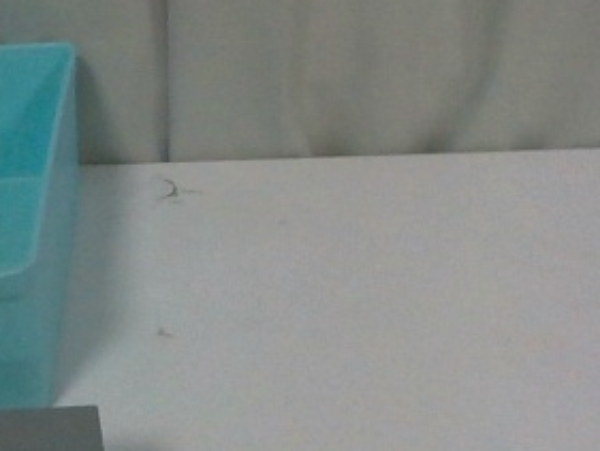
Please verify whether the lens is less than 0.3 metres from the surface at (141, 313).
No

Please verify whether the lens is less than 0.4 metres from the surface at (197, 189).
No

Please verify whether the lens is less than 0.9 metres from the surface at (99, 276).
Yes

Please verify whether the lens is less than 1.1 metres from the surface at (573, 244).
Yes

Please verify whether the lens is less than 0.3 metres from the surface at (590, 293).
No

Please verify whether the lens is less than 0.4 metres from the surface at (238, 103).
No

